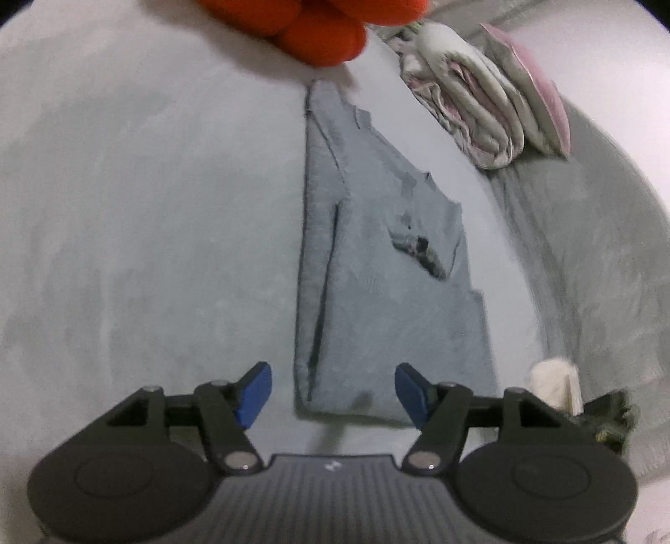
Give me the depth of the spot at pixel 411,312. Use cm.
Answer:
It's 28.0 cm away.
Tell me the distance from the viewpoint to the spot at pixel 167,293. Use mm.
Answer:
It's roughly 137 mm from the lens.
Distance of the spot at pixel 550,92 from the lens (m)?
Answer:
I'd estimate 0.722 m.
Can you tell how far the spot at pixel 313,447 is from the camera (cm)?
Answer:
Looks like 16.2 cm.
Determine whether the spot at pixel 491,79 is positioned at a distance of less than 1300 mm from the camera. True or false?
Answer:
True.
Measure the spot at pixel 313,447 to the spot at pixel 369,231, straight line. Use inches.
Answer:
That's roughly 7.1 in.
